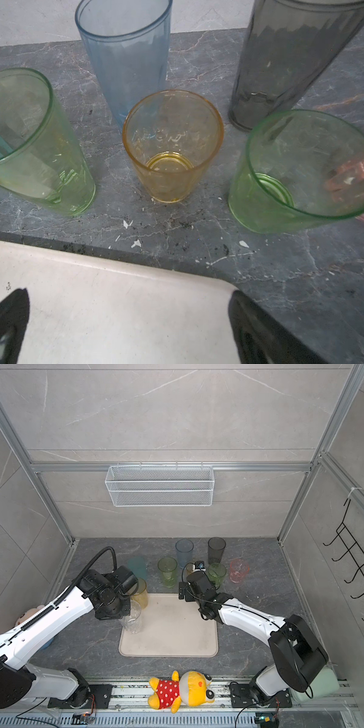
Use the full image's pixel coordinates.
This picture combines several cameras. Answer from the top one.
[request] Estimate the distance between the camera and the surface at 194,280.
[reply] 20.7 centimeters.
[request] What's the distance to the surface at 151,74 from the camera position?
[reply] 18.9 centimeters.
[request] In this picture, how far from the camera is the surface at 97,98?
[reply] 30.4 centimeters.
[request] Measure how far the surface at 194,280 and the surface at 117,273 are from each other.
[reply] 7.7 centimeters.
[request] Say how far the surface at 151,74 is from the surface at 251,105.
[reply] 12.0 centimeters.
[request] What depth would a depth sensor at the camera report for the surface at 251,105?
[reply] 25.1 centimeters.
